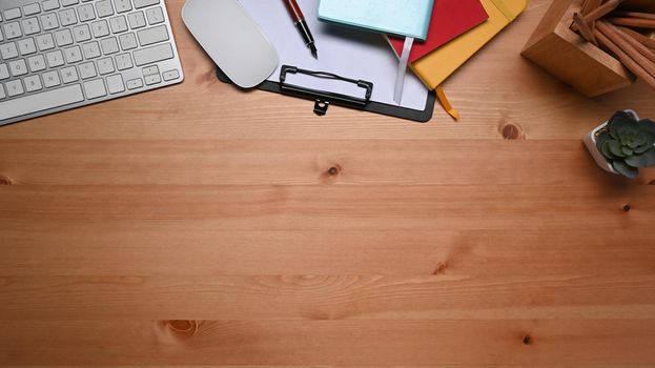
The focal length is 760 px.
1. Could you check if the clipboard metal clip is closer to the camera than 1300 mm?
Yes
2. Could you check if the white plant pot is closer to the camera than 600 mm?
No
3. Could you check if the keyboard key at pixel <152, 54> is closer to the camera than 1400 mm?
Yes
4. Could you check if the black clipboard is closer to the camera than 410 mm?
No
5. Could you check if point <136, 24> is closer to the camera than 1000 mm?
Yes
